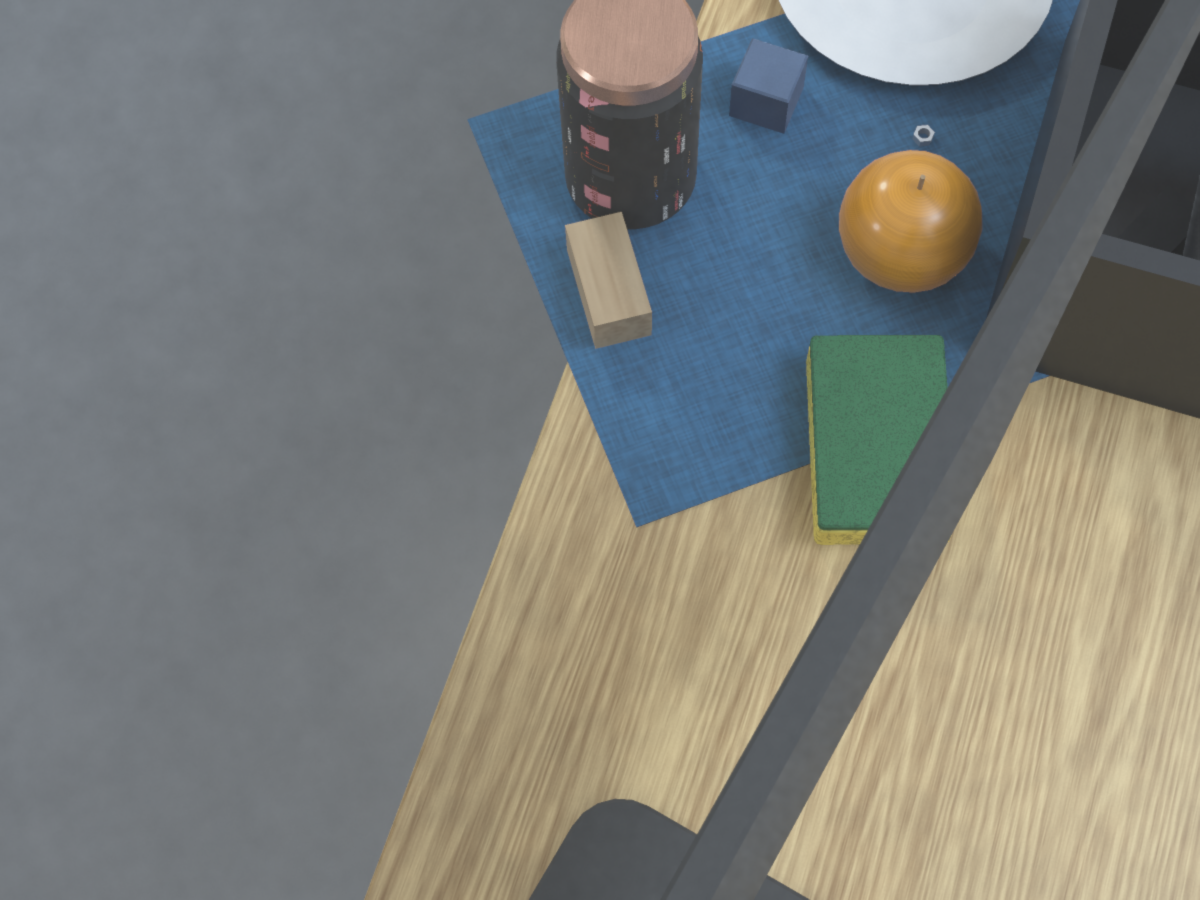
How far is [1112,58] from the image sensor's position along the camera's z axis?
0.947m

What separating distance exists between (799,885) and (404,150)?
1.283 metres

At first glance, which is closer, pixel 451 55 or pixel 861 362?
pixel 861 362

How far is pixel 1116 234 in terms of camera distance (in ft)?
3.002

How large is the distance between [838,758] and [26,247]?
1344mm

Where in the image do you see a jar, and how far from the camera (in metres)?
[630,107], 0.822 metres

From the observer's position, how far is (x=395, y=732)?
1.681 metres

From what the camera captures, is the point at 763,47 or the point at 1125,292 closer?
the point at 1125,292

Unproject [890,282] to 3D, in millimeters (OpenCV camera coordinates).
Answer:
(144, -83, 876)

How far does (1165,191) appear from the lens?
35.78 inches

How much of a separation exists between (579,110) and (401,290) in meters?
1.048

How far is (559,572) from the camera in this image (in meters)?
0.855

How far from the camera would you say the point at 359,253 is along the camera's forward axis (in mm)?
1881

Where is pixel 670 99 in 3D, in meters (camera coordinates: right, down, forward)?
(0.033, -0.163, 0.824)

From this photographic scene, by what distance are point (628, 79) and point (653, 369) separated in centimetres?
15.5

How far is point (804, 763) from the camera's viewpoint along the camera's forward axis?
0.427 meters

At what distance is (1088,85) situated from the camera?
812 millimetres

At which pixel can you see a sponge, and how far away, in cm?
[865, 422], 85.1 cm

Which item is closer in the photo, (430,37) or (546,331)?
(546,331)
